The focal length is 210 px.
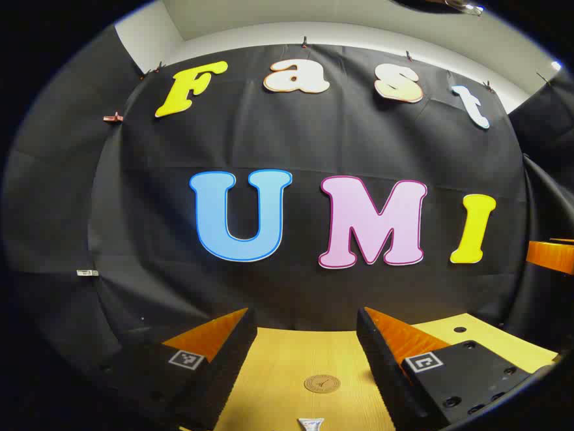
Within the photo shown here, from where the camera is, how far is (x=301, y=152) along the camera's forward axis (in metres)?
0.606

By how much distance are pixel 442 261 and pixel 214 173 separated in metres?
0.833

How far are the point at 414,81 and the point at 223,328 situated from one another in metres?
1.010

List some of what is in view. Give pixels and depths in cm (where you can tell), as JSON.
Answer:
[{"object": "round coaster", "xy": [322, 383]}, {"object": "yellow wooden worktop", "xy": [285, 364], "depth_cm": 46.5}]

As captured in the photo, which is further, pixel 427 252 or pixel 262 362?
pixel 427 252

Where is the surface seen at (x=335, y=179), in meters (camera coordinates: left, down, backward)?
(-0.142, -0.121, -0.594)

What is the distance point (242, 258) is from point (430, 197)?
2.121 feet

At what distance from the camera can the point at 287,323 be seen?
670 millimetres

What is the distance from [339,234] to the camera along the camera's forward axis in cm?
59.5

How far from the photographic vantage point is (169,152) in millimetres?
642

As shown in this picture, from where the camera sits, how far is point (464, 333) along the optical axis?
0.442m

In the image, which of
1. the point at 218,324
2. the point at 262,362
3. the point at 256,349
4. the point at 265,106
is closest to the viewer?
the point at 218,324

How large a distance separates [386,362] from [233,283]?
0.655 metres

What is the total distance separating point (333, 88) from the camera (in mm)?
608

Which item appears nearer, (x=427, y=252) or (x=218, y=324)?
(x=218, y=324)

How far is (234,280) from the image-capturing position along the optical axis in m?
0.649

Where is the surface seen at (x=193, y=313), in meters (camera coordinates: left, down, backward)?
(0.374, 0.420, -0.666)

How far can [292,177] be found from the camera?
60.7 centimetres
